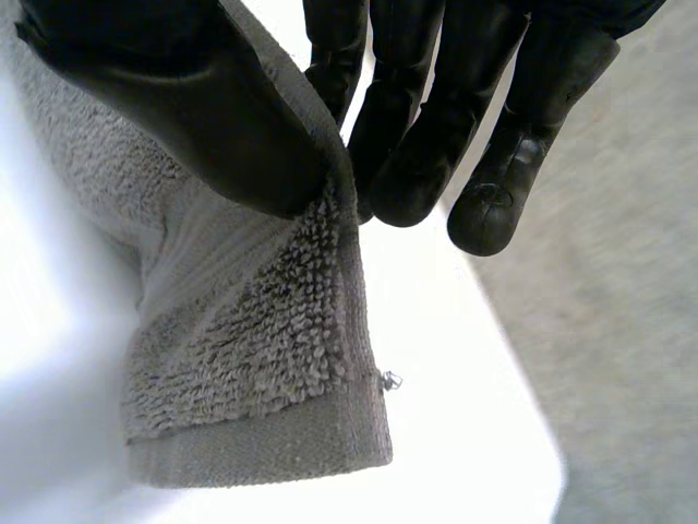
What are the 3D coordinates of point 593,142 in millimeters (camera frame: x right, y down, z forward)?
(363, -169, 623)

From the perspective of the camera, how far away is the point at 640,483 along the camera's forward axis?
0.641 m

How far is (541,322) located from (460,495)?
0.313 meters

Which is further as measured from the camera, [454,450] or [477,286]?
[477,286]

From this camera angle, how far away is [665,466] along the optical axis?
2.031ft

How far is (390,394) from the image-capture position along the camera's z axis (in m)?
0.518

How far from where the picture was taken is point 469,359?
2.138 feet

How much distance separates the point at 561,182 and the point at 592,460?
44.3 centimetres

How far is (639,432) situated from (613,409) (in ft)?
0.142

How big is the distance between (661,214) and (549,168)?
163mm

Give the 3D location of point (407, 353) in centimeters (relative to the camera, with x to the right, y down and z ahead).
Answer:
(8.3, 12.6, 57.2)

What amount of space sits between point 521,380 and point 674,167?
38.8 cm

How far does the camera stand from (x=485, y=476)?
56.8 cm

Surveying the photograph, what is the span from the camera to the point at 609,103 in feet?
1.985

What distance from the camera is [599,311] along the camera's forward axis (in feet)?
2.123

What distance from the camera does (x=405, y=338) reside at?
1.903 ft

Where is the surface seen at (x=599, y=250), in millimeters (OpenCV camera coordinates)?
(379, -12, 637)

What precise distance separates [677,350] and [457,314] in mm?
302

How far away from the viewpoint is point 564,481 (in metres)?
0.699
